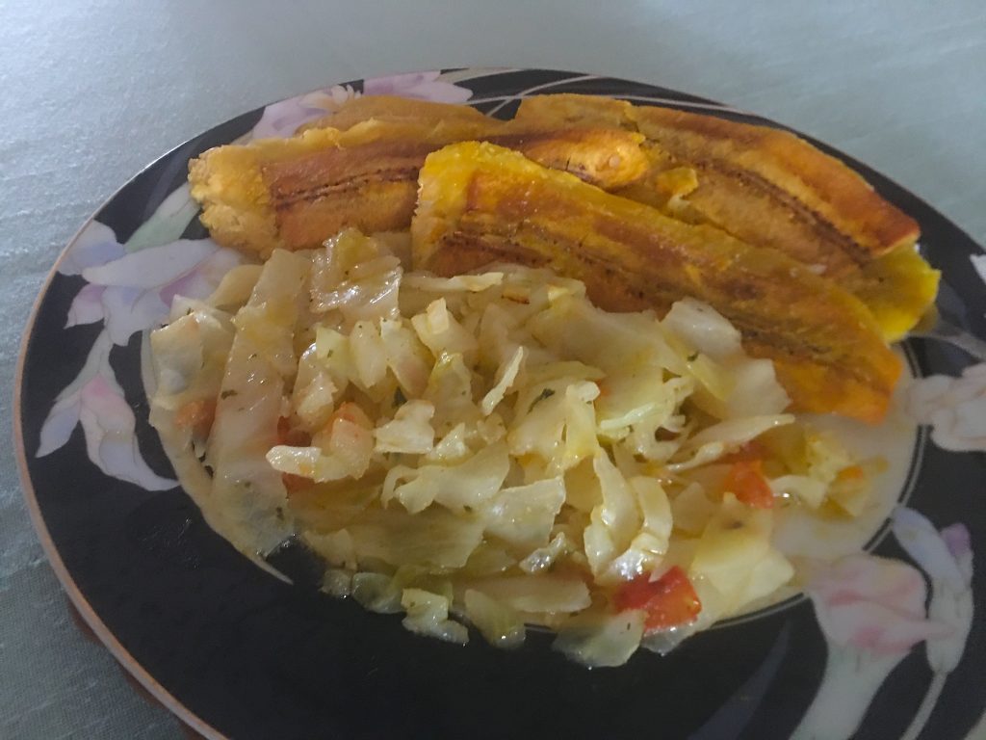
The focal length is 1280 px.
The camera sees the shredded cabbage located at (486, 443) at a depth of 0.277 meters.
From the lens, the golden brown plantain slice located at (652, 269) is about 0.308 meters away.
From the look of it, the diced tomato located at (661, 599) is 0.260 meters from the camera.
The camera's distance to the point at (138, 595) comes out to 0.254 meters.
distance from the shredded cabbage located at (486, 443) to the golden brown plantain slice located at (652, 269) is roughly 0.064 meters
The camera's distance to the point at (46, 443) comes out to 0.275 meters.
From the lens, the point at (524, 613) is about 0.260 meters away.
